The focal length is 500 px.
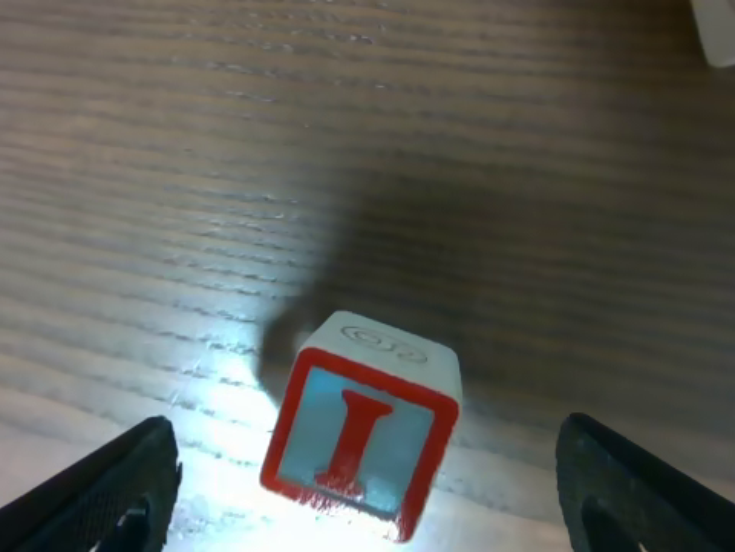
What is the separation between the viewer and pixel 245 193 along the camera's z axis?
116mm

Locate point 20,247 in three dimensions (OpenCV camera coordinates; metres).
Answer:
(-0.090, -0.007, 0.127)

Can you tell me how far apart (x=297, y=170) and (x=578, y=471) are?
0.082 metres

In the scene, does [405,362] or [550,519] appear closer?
[405,362]

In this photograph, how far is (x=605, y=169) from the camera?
4.11 inches

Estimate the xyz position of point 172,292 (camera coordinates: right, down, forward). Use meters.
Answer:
(-0.048, 0.004, 0.122)

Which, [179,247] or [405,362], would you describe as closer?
[405,362]

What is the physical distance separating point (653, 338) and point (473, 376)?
39mm

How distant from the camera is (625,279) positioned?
0.349 feet

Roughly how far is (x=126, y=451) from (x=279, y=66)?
3.31 inches

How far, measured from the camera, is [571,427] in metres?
0.088

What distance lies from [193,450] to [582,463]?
0.093m

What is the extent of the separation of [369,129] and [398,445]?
0.066 metres

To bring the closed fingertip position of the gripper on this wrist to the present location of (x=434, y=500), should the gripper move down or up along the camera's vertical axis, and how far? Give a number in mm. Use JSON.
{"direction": "down", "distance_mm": 19}

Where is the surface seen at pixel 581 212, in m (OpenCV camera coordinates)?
(0.045, -0.014, 0.106)

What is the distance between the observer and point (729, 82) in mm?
99

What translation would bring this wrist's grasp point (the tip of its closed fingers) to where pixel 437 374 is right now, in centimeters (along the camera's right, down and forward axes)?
(1.5, -1.6, -0.2)

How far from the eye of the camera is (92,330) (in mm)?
127

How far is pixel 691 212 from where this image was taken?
0.103m

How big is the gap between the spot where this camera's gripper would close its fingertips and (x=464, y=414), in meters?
0.032

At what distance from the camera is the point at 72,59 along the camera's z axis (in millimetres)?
118

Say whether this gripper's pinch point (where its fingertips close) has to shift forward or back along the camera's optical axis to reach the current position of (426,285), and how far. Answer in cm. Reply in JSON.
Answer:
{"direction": "forward", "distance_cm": 1.8}

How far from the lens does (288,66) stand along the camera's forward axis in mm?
111

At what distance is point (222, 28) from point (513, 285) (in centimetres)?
8.8
